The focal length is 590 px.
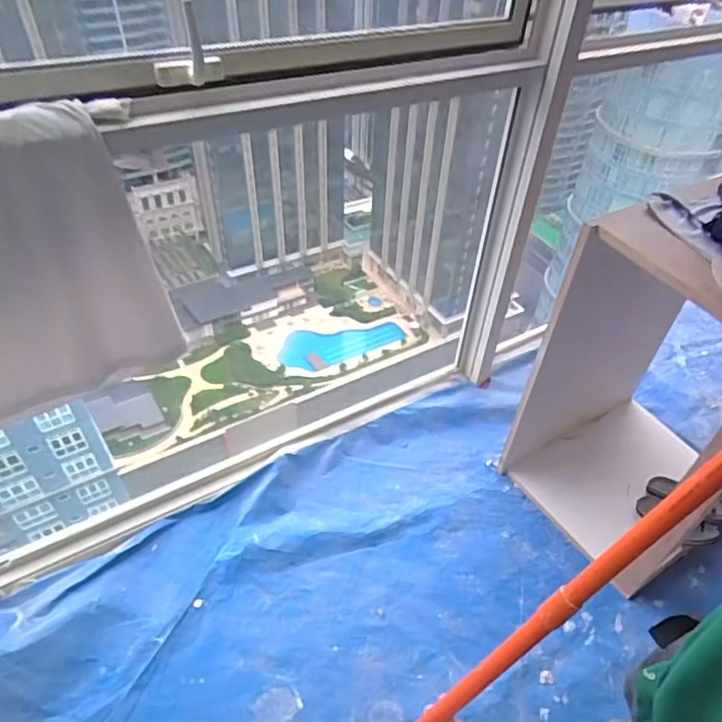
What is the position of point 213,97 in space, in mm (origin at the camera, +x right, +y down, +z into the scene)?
(-223, -399, 1050)

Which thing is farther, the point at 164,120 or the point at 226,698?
the point at 226,698

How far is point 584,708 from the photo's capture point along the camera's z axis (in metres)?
1.170

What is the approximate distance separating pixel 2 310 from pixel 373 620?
94.4 cm

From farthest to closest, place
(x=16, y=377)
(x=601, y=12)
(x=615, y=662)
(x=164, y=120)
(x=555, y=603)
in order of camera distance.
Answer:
(x=601, y=12), (x=615, y=662), (x=16, y=377), (x=164, y=120), (x=555, y=603)

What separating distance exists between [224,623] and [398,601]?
0.404m

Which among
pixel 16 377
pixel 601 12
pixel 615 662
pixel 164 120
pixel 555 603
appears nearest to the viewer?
pixel 555 603

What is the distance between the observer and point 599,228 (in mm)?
1135

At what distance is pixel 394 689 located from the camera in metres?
1.192

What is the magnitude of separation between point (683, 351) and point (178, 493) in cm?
175.1

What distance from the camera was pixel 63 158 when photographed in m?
0.954

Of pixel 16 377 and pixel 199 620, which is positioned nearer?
pixel 16 377

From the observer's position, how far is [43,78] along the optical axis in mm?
964

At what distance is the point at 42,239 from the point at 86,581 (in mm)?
792

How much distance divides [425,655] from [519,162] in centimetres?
120.8

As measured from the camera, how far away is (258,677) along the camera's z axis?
1217 mm

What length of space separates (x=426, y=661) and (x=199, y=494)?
28.44 inches

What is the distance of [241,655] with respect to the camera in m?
1.250

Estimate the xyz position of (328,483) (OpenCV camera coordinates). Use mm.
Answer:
(-85, 344, 1600)

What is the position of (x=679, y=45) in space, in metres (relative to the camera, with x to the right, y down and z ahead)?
(0.773, -0.739, 1.502)

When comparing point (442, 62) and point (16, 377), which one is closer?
point (16, 377)

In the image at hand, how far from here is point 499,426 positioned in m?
1.777

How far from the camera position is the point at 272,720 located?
1.158m
